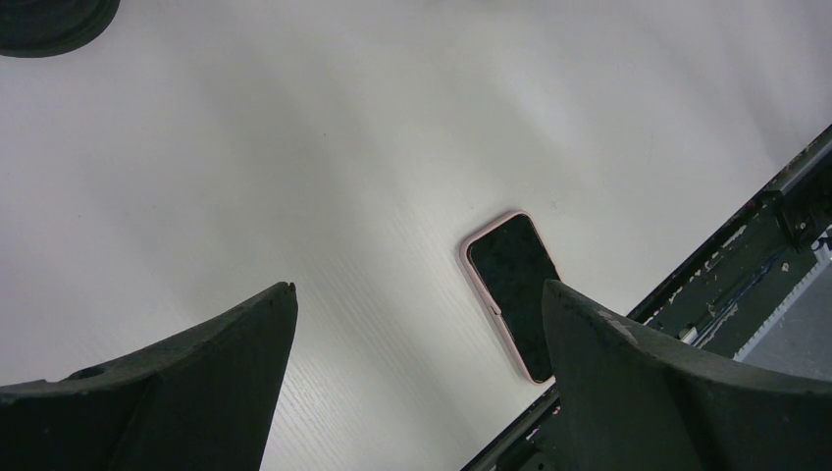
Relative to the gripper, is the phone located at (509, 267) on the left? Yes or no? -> no
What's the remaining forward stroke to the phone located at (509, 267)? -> Still 13.3 cm.
